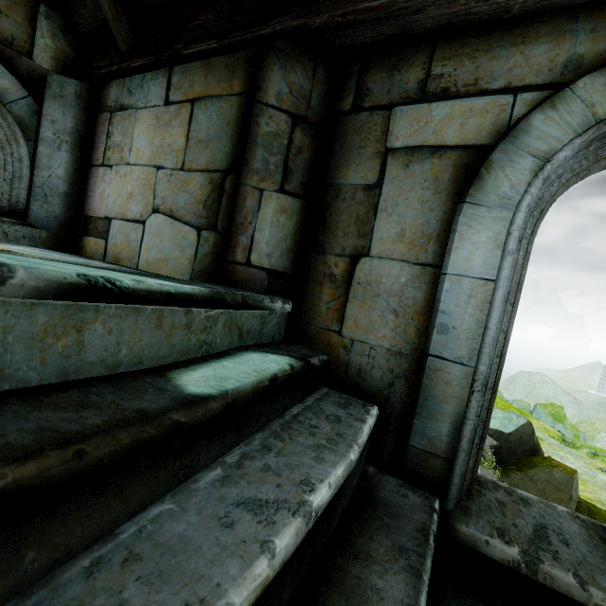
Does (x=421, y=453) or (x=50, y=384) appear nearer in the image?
(x=50, y=384)

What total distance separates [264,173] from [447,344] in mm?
1388

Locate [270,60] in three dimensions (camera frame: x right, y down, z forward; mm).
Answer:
(-187, -1390, 1734)

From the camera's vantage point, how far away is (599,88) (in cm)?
128

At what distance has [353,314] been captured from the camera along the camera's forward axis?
1.76 m

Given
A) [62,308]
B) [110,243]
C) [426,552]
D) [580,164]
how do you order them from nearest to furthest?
[62,308] → [426,552] → [580,164] → [110,243]

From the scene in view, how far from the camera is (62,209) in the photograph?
253 cm

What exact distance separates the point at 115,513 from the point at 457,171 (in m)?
1.86

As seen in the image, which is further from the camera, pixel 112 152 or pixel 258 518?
pixel 112 152

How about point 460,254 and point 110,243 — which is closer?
point 460,254

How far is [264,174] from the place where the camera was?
1799 millimetres

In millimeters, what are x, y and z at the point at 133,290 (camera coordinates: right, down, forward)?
(-492, -37, 877)

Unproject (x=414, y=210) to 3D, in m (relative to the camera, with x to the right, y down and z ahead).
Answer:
(0.60, -0.50, 1.63)

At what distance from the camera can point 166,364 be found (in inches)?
41.3

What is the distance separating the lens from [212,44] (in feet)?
6.23

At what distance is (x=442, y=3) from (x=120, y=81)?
241cm

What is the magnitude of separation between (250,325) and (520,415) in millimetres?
19545

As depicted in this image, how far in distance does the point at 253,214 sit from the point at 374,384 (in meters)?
1.21

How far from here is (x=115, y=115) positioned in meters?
2.47

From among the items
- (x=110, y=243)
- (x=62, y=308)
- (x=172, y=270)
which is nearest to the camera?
(x=62, y=308)

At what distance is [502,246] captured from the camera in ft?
4.66

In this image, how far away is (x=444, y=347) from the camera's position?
1517 millimetres

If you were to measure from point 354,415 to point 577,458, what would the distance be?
3881 cm
